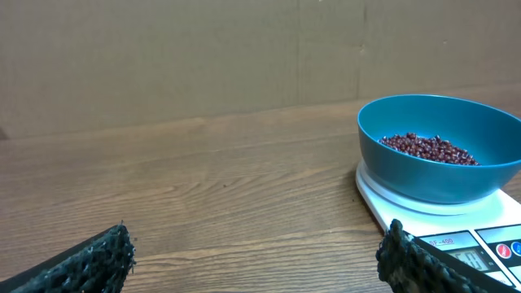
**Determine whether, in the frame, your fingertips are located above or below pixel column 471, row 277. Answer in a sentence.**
The fingertips appear above pixel column 471, row 277 in the frame.

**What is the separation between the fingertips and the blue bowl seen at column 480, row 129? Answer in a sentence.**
The blue bowl seen at column 480, row 129 sits 14 inches from the gripper's fingertips.

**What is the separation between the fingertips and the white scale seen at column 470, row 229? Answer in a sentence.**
The white scale seen at column 470, row 229 sits 11 inches from the gripper's fingertips.

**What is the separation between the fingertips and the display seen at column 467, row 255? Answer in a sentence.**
The display seen at column 467, row 255 sits 10 inches from the gripper's fingertips.

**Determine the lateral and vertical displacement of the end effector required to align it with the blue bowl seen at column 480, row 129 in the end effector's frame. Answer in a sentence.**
In the gripper's own frame, pointing the fingers straight at the blue bowl seen at column 480, row 129 calls for a shift of 10 inches to the right and 2 inches down.

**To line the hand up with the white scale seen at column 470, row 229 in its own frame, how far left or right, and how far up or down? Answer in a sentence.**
To center the white scale seen at column 470, row 229 on the tool axis, the gripper moves 8 inches to the right and 5 inches down.

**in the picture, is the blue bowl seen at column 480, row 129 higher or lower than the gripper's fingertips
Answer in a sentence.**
The blue bowl seen at column 480, row 129 is higher in the picture.

